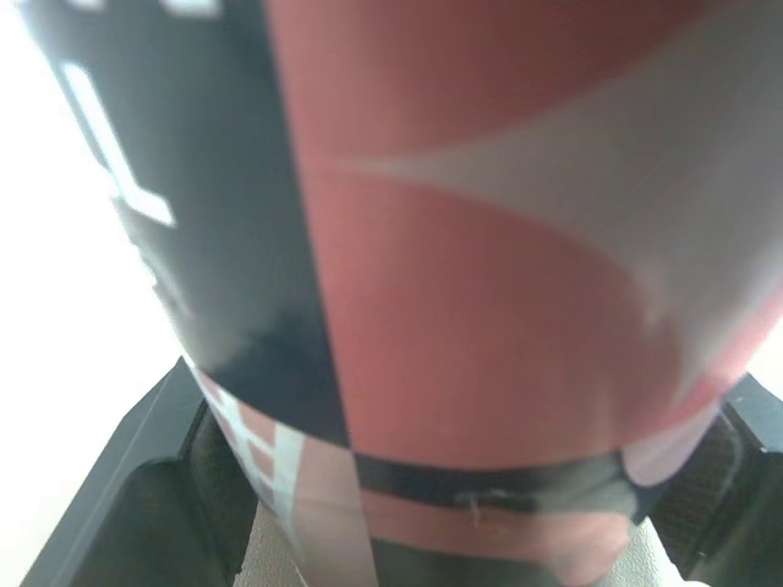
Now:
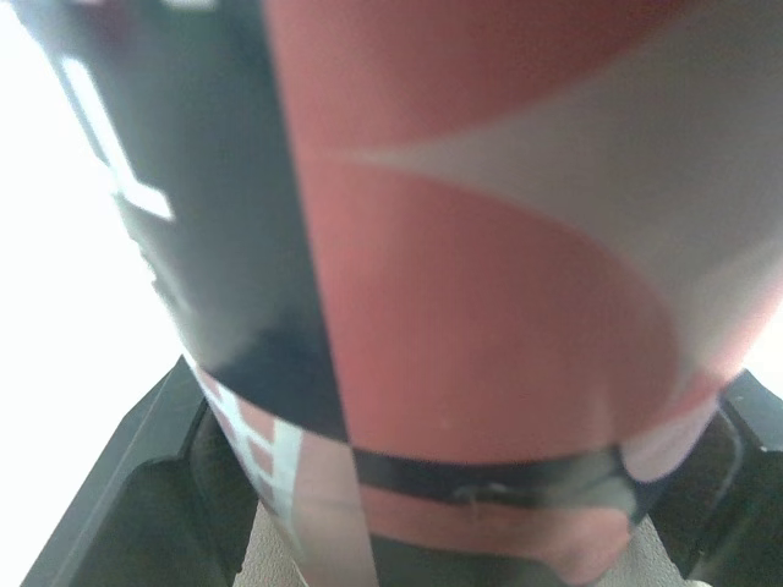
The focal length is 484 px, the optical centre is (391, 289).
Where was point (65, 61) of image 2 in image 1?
on the gripper
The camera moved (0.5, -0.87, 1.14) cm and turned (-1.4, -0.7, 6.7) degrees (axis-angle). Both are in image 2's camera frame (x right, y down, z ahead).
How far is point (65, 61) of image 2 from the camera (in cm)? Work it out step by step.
Same point in image 1: it moves with the camera, so can't triangulate
Depth by eye ~ 4.1 cm
